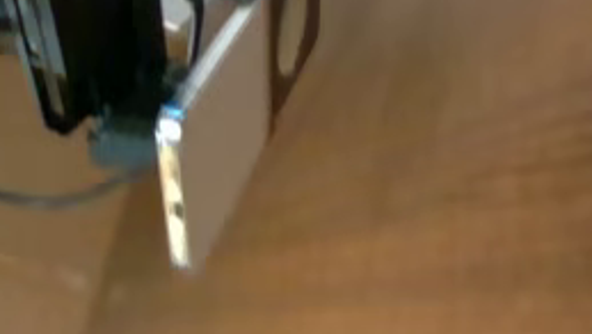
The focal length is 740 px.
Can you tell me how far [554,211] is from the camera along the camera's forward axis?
1.137 ft

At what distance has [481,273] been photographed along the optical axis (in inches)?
14.86

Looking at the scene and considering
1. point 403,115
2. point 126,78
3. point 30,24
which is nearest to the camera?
point 30,24

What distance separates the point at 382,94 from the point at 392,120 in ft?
0.10

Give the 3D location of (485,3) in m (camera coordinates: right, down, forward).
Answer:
(0.116, -0.100, 0.445)

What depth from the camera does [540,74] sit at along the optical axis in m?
0.38

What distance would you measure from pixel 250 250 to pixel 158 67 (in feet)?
0.98

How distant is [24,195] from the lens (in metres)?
1.02

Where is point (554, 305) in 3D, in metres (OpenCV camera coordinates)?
(0.112, 0.059, 0.331)

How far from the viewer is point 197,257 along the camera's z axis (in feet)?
0.87

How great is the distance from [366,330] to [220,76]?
247mm

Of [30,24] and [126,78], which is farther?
[126,78]

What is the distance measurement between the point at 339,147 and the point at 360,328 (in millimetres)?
145

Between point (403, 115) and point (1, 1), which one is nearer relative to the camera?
point (1, 1)

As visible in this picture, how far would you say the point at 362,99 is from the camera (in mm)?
543

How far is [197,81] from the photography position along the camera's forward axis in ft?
0.76

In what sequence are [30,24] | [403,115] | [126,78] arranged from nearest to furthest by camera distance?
1. [30,24]
2. [126,78]
3. [403,115]

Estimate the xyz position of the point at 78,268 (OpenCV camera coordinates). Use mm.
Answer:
(-296, 136, 1031)

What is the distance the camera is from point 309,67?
639mm

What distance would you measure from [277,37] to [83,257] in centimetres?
81.2

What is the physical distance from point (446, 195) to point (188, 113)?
229 millimetres

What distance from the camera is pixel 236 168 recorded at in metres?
0.28
